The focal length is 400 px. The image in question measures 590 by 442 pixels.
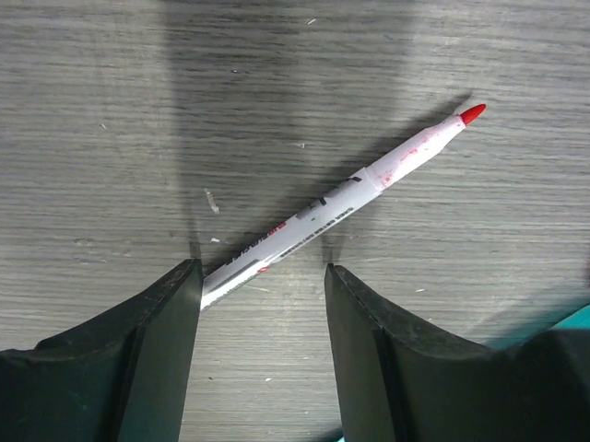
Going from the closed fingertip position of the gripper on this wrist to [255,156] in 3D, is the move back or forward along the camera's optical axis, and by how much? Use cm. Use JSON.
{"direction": "back", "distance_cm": 2.6}

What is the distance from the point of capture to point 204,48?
0.101 metres

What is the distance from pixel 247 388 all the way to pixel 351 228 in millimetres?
122

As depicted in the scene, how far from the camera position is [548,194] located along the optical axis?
140 mm

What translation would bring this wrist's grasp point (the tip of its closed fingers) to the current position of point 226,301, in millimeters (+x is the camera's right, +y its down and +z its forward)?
(-16, 15, 17)

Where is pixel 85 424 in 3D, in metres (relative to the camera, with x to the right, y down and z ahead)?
(-0.031, 0.030, 0.056)

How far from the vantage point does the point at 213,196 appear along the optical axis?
131 mm

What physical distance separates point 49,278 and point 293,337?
0.107 metres

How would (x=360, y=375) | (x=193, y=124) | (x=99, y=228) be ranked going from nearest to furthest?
(x=360, y=375)
(x=193, y=124)
(x=99, y=228)

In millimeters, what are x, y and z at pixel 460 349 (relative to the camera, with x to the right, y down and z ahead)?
(29, 22, 71)

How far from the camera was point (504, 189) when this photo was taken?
0.449ft

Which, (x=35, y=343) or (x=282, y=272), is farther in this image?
(x=35, y=343)

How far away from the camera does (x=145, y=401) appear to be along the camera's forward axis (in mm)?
76

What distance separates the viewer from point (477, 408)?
4.9 cm

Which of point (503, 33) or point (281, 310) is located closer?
point (503, 33)

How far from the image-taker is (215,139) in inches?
4.63

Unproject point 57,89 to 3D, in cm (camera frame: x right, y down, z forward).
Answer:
(-6.5, -3.6, 10.4)

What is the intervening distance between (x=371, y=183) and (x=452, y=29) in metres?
0.046

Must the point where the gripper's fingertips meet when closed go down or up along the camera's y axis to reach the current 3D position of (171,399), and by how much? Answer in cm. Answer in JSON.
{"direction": "down", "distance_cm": 2.7}

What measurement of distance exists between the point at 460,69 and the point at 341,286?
0.067 meters

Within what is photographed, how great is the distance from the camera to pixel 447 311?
0.179 meters

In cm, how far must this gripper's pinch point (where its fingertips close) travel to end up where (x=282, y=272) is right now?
1.1

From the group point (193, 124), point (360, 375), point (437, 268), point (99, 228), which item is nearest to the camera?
point (360, 375)

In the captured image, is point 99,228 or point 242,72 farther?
point 99,228

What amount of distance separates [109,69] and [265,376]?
0.164 metres

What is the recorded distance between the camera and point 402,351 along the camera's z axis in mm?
67

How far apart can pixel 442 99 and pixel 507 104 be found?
1.9 centimetres
